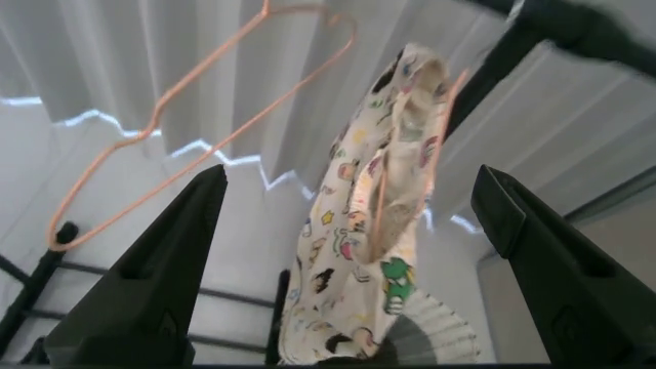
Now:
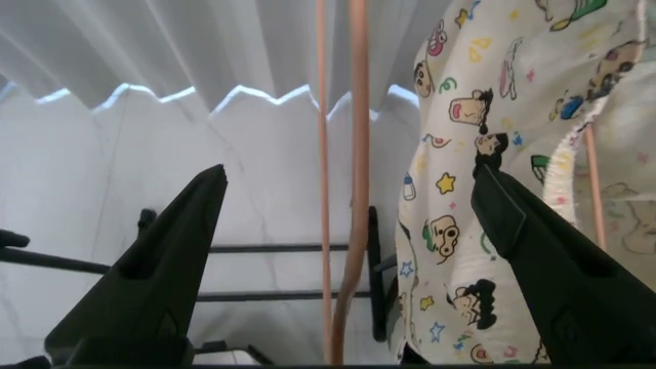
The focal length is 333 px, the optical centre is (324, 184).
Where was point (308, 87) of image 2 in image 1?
[259, 157]
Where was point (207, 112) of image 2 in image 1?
[164, 154]
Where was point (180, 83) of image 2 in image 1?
[149, 124]
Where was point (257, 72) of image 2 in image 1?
[220, 133]
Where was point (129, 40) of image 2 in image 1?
[119, 77]
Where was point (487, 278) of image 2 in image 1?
[334, 267]
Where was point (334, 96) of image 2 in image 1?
[278, 171]
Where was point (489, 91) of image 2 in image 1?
[360, 157]
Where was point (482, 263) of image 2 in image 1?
[334, 259]
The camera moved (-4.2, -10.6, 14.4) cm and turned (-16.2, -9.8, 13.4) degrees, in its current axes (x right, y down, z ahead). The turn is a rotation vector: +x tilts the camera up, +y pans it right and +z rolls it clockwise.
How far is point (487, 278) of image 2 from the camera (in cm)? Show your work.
In image 1: (334, 267)
Lens distortion: small
Corrected for the turn = (334, 267) rotated by (16.2, 9.8, -13.4) degrees = (399, 161)
Disparity in y = 161 - 278 = -117 px
Pixels from centre = 161 - 184 = -23 px
Depth = (focal length * move down - pixels from centre * move ahead) / disparity = (333 * (-10.6) - (-23) * 14.4) / (-117) = (-3529.8 - (-331.2)) / (-117) = -3198.6 / (-117) = 27.3 cm
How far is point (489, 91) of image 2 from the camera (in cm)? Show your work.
In image 1: (360, 157)
Lens distortion: small
Corrected for the turn = (360, 157) rotated by (16.2, 9.8, -13.4) degrees = (404, 39)
Disparity in x = 404 - 489 = -85 px
Pixels from centre = 404 - 324 = 80 px
Depth = (focal length * move right - pixels from centre * move ahead) / disparity = (333 * (-4.2) - 80 * 14.4) / (-85) = (-1398.6 - 1152) / (-85) = -2550.6 / (-85) = 30.0 cm
